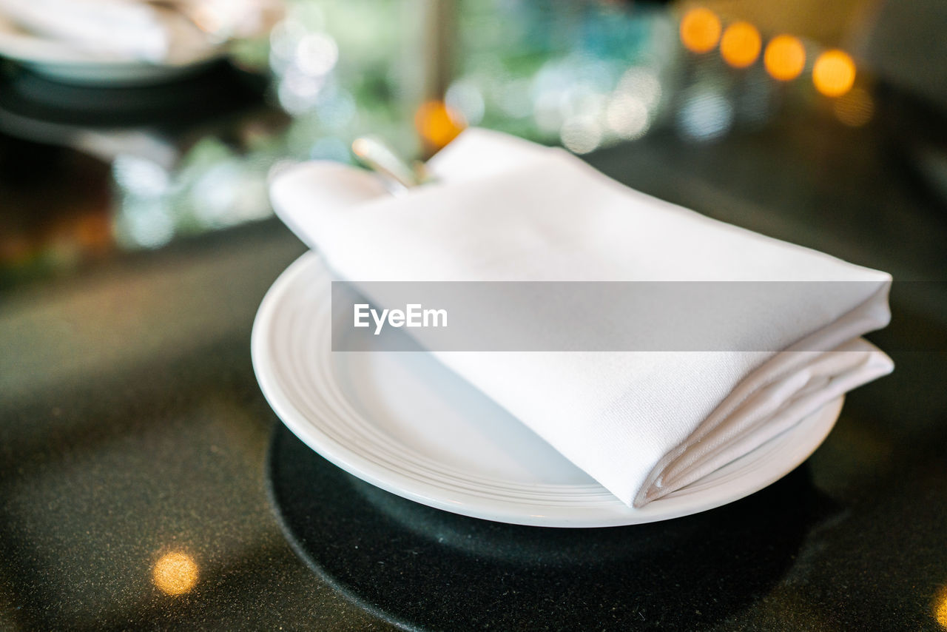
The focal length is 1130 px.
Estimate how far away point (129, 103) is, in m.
0.57
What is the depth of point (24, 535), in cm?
32.6
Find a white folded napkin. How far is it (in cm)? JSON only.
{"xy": [602, 243], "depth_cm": 37.9}
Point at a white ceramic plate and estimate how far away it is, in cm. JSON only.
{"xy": [455, 428], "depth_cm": 35.4}
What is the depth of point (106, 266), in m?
0.44
